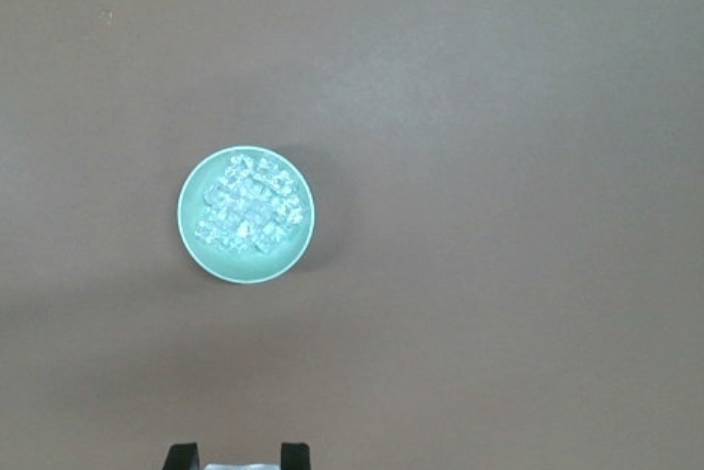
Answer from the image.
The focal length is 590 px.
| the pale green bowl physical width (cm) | 13.3 |
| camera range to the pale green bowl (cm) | 59.8 |
